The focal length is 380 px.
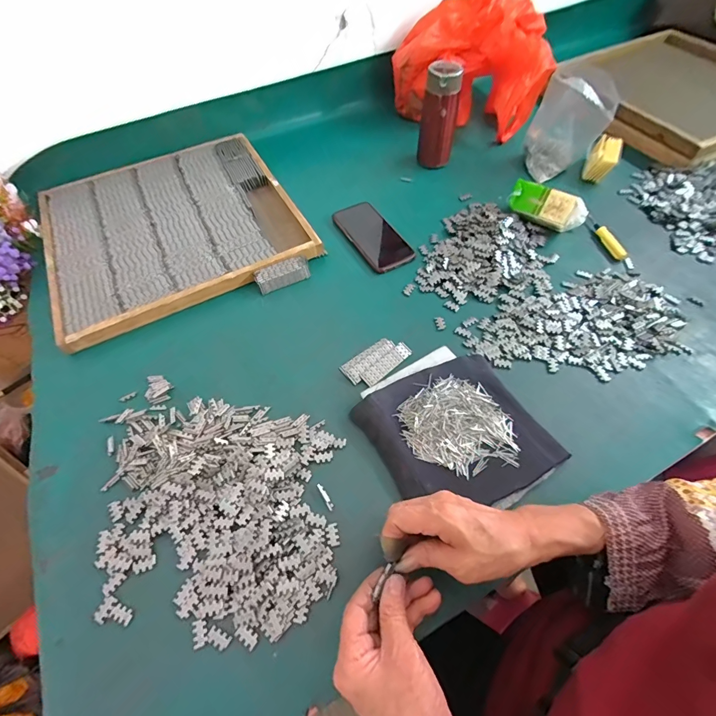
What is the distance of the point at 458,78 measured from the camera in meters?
0.64

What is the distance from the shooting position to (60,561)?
1.290 feet

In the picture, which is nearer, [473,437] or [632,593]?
[632,593]

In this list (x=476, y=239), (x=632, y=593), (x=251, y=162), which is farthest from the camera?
(x=251, y=162)

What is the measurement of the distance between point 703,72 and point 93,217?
4.220ft

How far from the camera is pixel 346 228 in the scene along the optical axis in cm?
64.7

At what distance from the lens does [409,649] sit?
0.941 ft

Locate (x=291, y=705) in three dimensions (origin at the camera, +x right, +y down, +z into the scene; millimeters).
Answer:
(-56, 296, 327)

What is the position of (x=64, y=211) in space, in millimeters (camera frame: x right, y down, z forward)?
(-509, -253, 663)

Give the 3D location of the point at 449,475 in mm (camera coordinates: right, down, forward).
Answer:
(100, 129, 419)

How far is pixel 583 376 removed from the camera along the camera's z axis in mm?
494

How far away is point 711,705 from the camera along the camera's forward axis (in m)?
0.19

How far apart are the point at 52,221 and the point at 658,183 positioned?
1.05 meters

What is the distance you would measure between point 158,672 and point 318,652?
0.14 metres

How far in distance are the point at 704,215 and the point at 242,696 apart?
0.89 meters

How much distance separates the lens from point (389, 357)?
0.51 m

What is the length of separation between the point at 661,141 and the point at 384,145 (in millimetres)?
508

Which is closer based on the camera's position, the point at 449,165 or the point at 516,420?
the point at 516,420

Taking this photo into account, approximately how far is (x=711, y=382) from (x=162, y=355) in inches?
28.29

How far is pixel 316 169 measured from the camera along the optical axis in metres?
0.76

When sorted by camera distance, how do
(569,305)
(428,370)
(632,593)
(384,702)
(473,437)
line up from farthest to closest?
(569,305) > (428,370) > (473,437) > (632,593) > (384,702)

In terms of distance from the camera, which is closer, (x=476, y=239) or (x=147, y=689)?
(x=147, y=689)

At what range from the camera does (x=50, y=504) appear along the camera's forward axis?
42.8 centimetres
